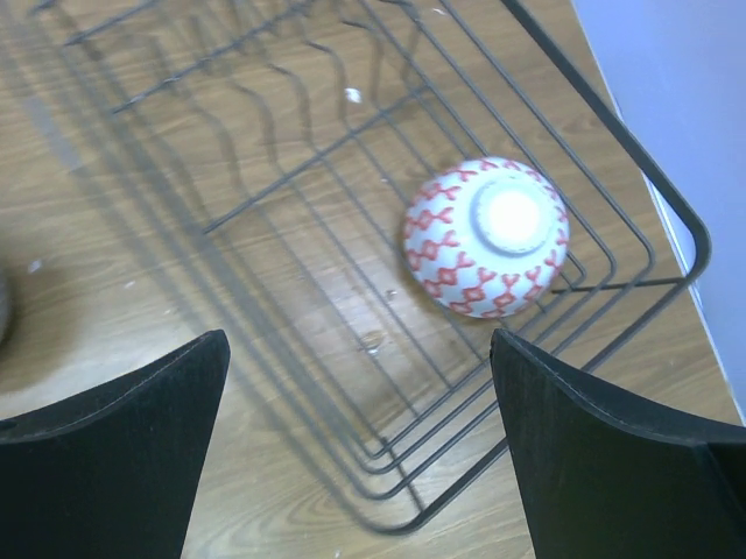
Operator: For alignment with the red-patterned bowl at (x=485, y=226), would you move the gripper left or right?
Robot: Confirmed: right.
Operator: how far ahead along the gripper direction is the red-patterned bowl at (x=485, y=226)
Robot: Still 12.4 centimetres.
